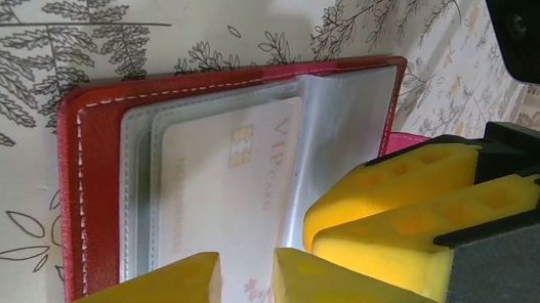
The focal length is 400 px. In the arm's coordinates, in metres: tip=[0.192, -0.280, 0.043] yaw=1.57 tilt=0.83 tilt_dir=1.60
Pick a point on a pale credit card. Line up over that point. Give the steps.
Pale credit card: pixel (216, 174)
Going straight down, the gripper lands at: (186, 228)
Error right in the image ≈ 0.012 m
Error up in the image ≈ 0.011 m
Image right, in the arm's axes = (cos(yaw), sin(yaw)) = (cos(1.57), sin(1.57)) = (0.001, 1.000)
Image up, in the arm's axes = (-sin(yaw), cos(yaw)) = (-1.000, 0.001)
Move = error right · image right + error up · image up = 0.012 · (0.001, 1.000) + 0.011 · (-1.000, 0.001) = (-0.011, 0.012) m
Target = tip + move = (0.192, -0.280) + (-0.011, 0.012) = (0.181, -0.268) m
Distance to move = √((-0.011)² + 0.012²) = 0.016 m
Lined up before moving (within 0.02 m)? 0.016 < 0.02, so yes
